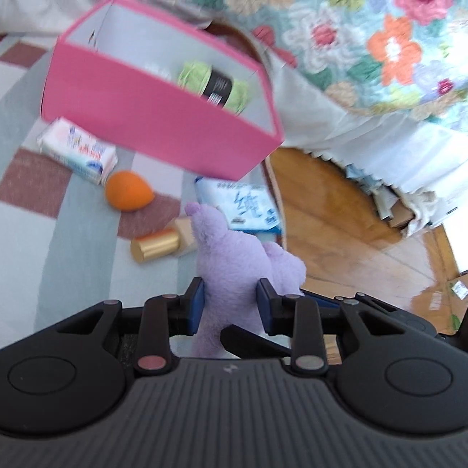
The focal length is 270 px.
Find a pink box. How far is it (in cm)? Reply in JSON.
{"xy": [158, 111], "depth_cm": 26.1}
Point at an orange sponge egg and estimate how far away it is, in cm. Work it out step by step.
Location: (127, 190)
Endpoints: (109, 205), (143, 178)
Size in pixels = sqrt((143 - 109)^2 + (205 - 178)^2) = 43 px
Real size: about 4.3 cm
Depth = focal length * real size / size in pixels = 270 * 4.3 / 43 = 27.0 cm
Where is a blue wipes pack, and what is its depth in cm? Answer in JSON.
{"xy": [241, 205], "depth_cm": 35.7}
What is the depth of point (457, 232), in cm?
155.7
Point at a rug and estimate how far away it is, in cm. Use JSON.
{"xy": [10, 215], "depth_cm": 18.5}
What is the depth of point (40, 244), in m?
0.196
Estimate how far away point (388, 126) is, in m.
0.564
